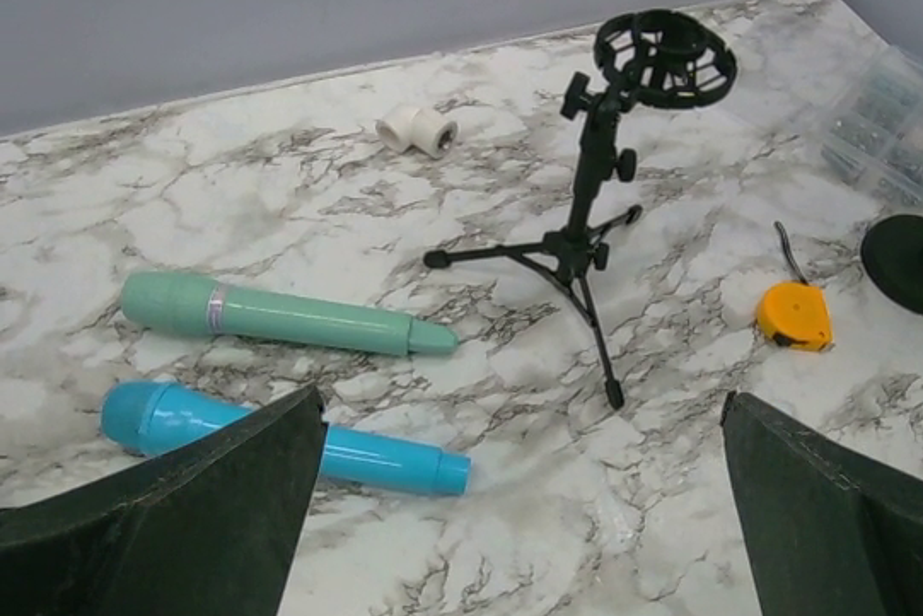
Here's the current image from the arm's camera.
What advance is still needed to bring the fingertips level with the green microphone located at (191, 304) (cm)?
Answer: That'd be 22.9 centimetres.
Tell me if the green microphone is further right than the fingers. Reply YES or NO.
Answer: NO
